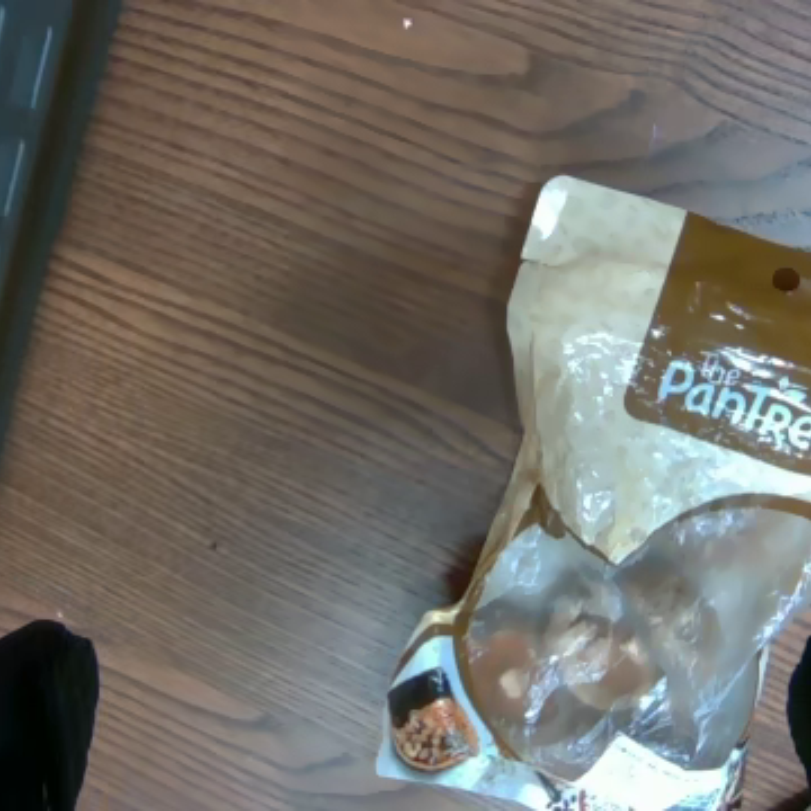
### how much to nudge the hand left or right for the brown Pantree snack pouch at (764, 393)
Use cm. Leave out the unit. Use signs: + is left.
-9.6

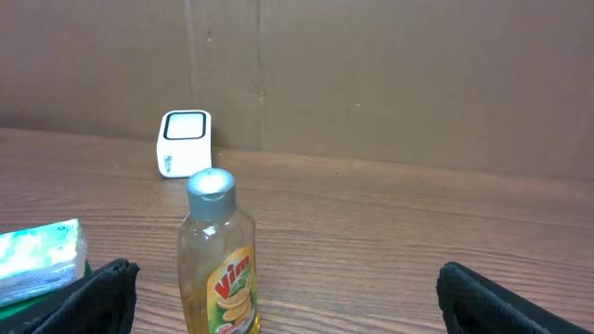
### how much to nudge the hand left or right for the bottle at (215, 246)
Use cm. Leave out the unit. Positive means left.
5.2

